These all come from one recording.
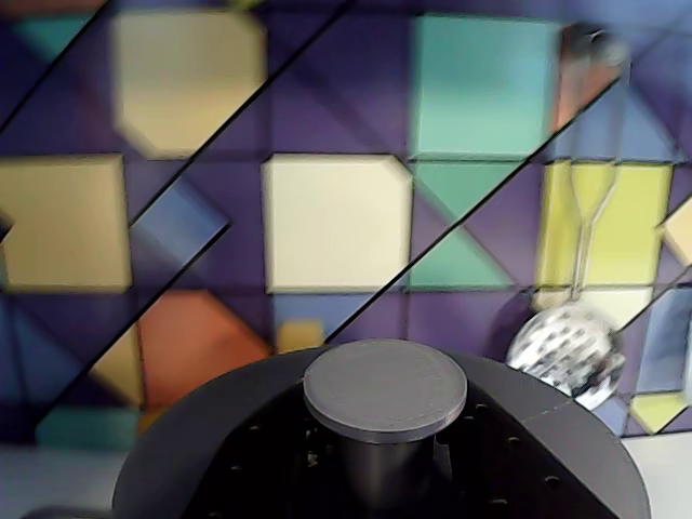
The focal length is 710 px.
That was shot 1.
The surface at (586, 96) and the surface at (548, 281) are 81 millimetres apart.
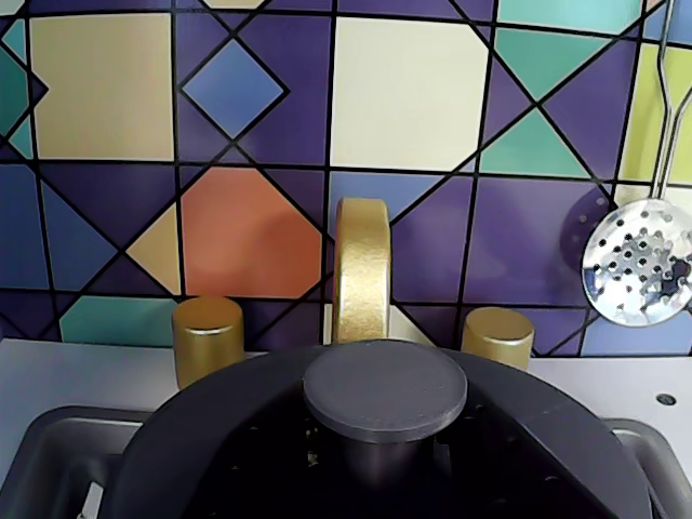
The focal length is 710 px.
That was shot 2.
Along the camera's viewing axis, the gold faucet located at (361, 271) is 204 millimetres out.
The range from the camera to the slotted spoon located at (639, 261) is 277 millimetres.
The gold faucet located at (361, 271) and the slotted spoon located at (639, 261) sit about 132 millimetres from each other.
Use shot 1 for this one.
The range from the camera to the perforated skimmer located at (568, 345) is 304 millimetres.
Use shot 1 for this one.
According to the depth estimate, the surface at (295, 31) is 266 millimetres from the camera.
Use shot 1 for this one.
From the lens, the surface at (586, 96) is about 286 millimetres away.
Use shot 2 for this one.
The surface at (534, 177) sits 279 millimetres from the camera.
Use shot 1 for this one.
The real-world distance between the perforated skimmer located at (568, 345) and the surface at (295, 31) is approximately 173 millimetres.
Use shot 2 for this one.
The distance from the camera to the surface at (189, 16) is 248 millimetres.
